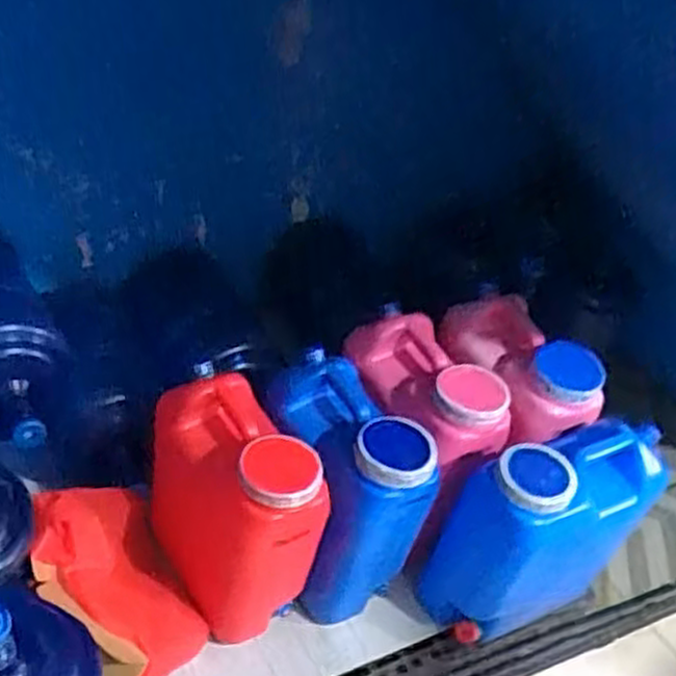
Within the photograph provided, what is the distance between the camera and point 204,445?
1.215m

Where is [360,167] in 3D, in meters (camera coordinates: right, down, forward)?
(0.029, -0.280, 1.545)

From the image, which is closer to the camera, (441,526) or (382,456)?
(382,456)

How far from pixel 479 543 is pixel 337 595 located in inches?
9.90

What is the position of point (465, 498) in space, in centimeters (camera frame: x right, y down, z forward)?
(20.2, 26.5, 134.6)

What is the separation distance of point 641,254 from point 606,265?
0.219 ft

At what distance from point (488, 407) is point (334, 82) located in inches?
21.48

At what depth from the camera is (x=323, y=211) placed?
1.631 meters

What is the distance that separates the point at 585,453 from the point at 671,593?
0.642m

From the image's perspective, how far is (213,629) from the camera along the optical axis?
1325mm

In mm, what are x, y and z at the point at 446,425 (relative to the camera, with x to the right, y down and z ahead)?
(162, 141, 1295)

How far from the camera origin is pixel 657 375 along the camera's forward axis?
6.326 ft

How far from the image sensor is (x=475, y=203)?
5.250 feet

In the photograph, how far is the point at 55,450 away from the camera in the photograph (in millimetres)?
1425

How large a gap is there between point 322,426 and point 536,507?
1.085ft

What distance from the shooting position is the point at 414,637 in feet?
4.566

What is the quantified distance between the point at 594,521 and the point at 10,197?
43.33 inches

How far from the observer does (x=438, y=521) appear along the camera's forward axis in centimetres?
137.5

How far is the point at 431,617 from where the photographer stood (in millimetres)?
1397
